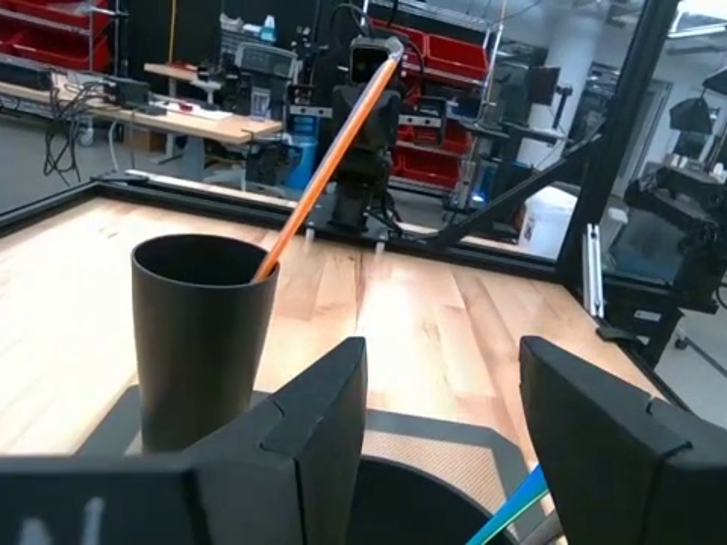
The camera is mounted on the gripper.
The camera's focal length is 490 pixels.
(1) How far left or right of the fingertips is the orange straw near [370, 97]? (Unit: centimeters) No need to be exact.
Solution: left 3 cm
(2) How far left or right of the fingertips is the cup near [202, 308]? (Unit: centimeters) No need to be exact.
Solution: left 11 cm
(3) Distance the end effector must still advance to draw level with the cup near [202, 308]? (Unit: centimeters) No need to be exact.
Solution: approx. 13 cm
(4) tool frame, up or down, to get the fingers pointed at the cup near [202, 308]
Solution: down
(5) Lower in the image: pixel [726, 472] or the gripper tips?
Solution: pixel [726, 472]
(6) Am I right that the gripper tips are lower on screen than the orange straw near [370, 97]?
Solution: yes
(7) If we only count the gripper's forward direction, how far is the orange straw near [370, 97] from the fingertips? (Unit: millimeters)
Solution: approx. 194 mm
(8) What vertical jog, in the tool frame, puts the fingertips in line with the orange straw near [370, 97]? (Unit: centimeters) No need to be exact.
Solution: up 6 cm
